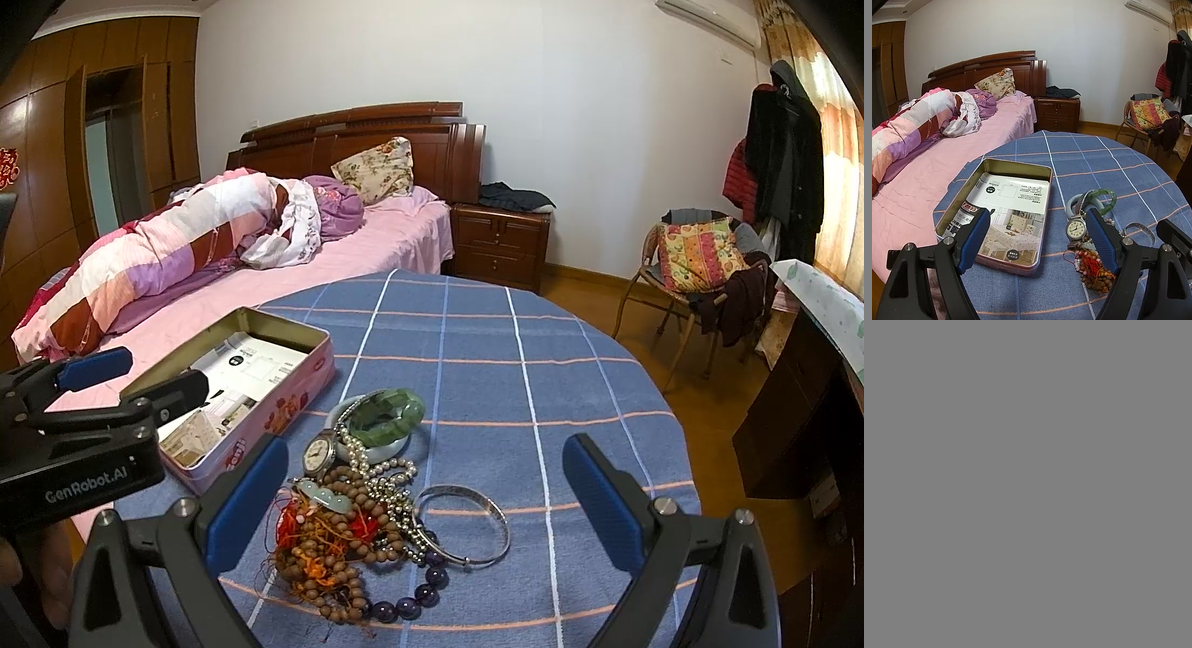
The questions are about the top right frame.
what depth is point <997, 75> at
1.585 m.
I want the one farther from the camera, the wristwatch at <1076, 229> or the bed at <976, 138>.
The bed, I'd say.
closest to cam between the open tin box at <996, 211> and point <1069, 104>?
The open tin box at <996, 211>.
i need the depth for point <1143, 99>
That's 1.235 m.
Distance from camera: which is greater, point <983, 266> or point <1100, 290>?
Point <983, 266> is the more distant one.
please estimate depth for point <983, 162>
It's roughly 0.319 m from the lens.
